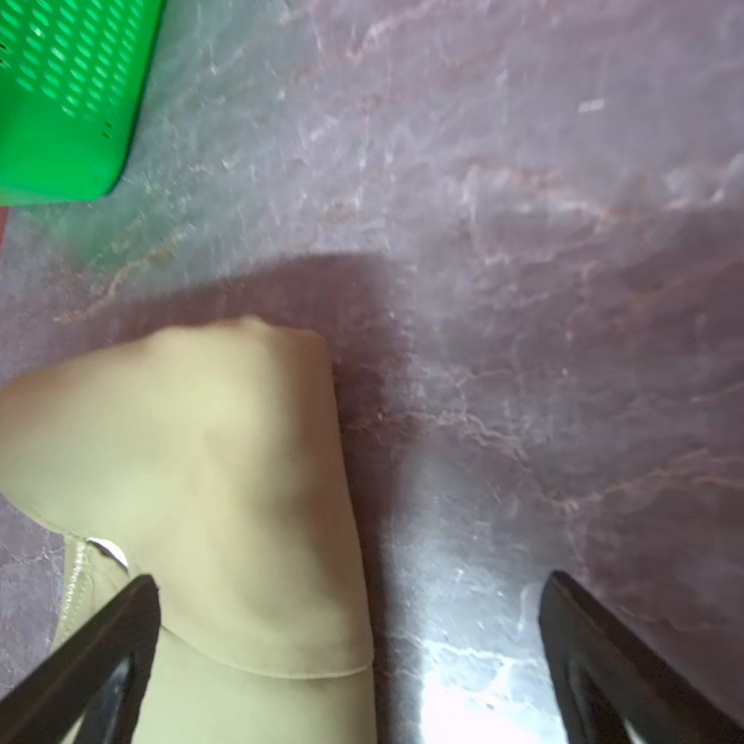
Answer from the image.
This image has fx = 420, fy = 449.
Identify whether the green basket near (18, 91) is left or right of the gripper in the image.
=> Left
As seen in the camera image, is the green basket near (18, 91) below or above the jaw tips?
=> Above
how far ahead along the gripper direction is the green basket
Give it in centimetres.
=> 21.2 cm
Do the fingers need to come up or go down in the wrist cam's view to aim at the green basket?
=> Up
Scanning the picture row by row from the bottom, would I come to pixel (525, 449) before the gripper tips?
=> No
